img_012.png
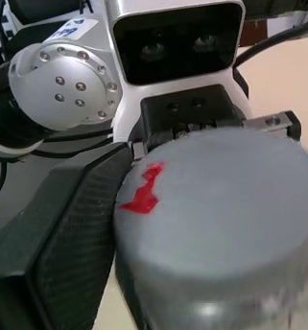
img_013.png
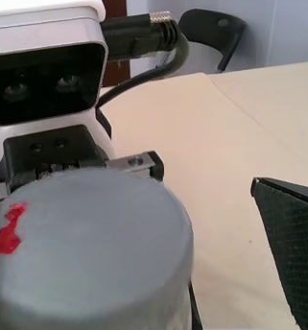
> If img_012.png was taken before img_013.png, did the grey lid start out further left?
no
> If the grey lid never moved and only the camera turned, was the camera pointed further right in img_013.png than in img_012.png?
yes
